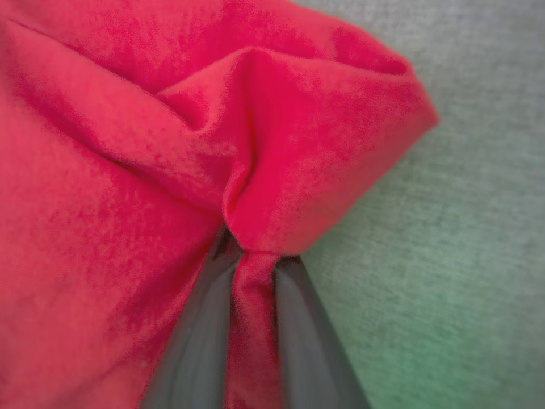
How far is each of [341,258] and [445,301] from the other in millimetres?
30

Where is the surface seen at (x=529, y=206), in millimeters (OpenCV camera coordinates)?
(63, 0, 71)

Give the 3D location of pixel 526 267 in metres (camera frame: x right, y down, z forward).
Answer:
(0.064, 0.016, 0.074)

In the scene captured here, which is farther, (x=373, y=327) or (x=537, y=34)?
(x=373, y=327)

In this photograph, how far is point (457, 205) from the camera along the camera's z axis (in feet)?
0.253

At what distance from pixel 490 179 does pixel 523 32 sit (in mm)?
35

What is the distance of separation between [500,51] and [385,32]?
27mm

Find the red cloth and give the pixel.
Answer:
(56, 170)

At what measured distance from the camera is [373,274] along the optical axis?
3.36 inches

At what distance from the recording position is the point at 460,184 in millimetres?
76

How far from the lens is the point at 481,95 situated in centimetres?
7.1

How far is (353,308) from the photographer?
0.088 meters

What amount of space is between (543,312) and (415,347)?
3.3 cm

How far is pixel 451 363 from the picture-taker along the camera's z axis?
82 mm

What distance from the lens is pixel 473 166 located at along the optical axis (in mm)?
74

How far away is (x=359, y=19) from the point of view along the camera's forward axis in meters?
0.078
